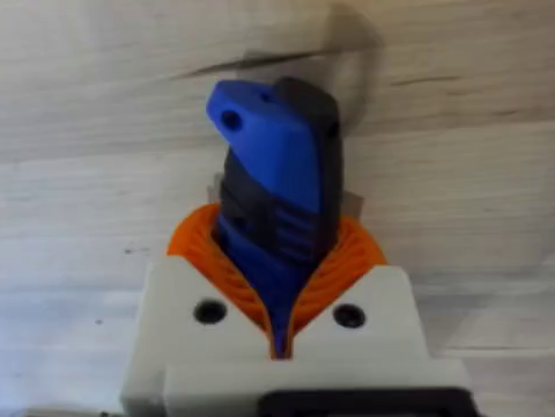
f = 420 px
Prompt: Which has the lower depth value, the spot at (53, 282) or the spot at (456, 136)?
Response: The spot at (456, 136) is nearer.

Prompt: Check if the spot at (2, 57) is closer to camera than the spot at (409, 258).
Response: Yes.

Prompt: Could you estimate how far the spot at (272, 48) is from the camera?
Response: Roughly 6.1 in.

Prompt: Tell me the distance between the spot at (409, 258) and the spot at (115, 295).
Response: Just about 6.7 in.

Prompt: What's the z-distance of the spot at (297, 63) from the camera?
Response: 6.1 in or so.

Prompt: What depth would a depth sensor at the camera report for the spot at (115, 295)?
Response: The spot at (115, 295) sits about 9.9 in away.

